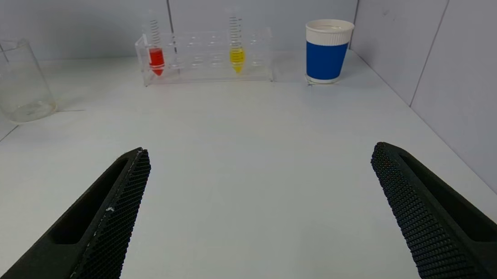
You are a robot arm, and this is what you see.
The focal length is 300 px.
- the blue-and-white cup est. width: 6.4 centimetres
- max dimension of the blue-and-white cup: 11.1 centimetres
